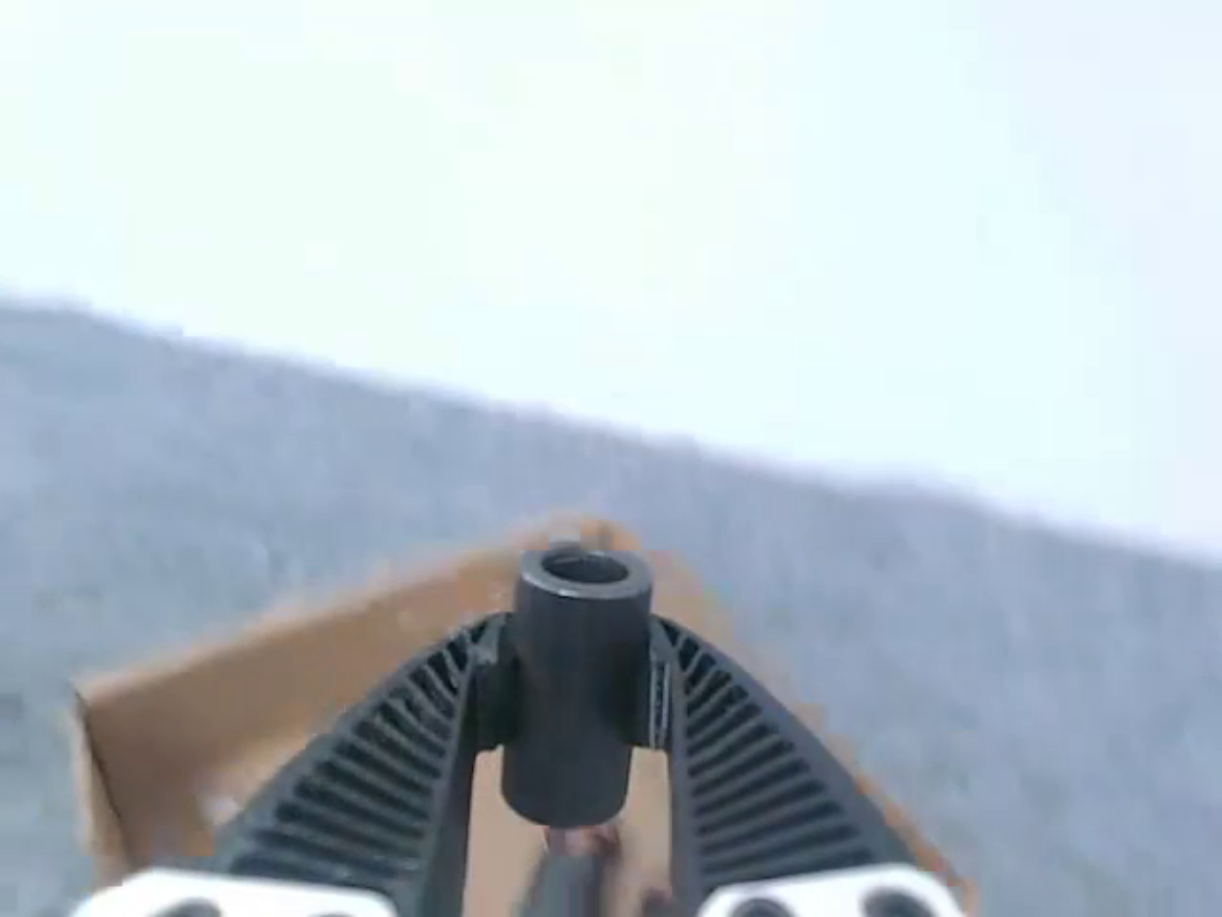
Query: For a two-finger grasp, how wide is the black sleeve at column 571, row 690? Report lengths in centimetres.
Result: About 1.7 centimetres across.
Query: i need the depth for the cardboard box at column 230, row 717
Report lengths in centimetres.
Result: The camera is 21.6 centimetres from the cardboard box at column 230, row 717.
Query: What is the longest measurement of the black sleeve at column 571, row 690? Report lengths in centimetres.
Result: I'd put the black sleeve at column 571, row 690 at 3.9 centimetres.
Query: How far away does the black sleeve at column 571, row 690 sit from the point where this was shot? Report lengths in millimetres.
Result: Approximately 112 millimetres.
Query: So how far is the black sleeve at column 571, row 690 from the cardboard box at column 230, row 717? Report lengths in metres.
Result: They're about 0.144 metres apart.
